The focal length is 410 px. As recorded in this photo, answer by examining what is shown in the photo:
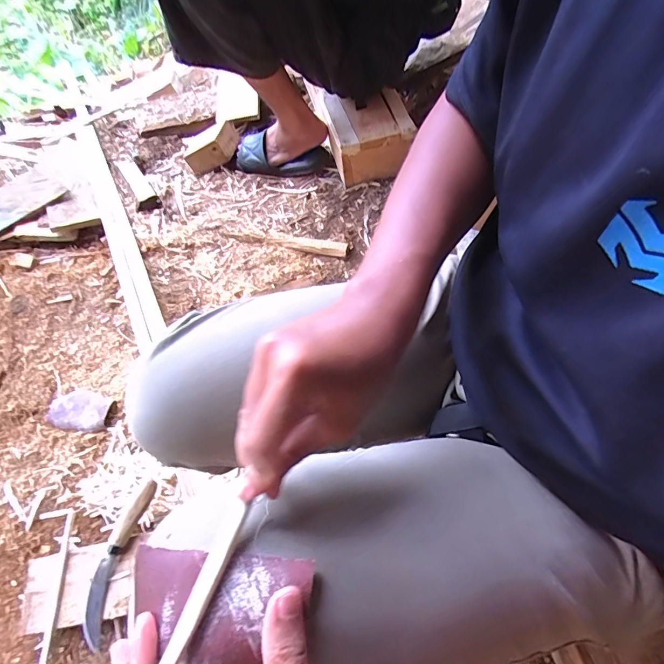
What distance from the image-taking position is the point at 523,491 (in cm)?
30.8

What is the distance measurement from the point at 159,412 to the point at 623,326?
334mm

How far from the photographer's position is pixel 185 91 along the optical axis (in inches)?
49.49

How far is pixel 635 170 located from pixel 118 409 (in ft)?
2.396

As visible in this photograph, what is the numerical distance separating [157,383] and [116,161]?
3.100ft

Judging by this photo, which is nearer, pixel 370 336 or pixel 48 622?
pixel 370 336

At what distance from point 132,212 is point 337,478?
871 mm

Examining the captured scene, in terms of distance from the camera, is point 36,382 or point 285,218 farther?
point 285,218

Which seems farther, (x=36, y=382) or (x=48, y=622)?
(x=36, y=382)

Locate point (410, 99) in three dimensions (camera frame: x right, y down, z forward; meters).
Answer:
(0.196, -0.579, 1.018)

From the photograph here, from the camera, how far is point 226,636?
0.209 metres

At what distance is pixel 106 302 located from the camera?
0.789 meters

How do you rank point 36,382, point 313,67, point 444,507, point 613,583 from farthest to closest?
point 313,67, point 36,382, point 613,583, point 444,507

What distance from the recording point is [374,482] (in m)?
0.284

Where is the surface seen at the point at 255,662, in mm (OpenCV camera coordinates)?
(-39, 170, 210)

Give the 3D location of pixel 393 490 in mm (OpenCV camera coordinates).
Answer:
(42, 108, 279)

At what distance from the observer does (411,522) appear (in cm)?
26.0

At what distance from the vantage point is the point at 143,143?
3.580ft

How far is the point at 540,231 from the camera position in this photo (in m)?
0.243

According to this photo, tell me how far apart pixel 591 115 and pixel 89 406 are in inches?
29.41

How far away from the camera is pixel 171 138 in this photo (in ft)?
3.629

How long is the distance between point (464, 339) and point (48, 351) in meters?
0.732

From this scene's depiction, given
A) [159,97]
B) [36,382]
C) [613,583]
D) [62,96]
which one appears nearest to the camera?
[613,583]
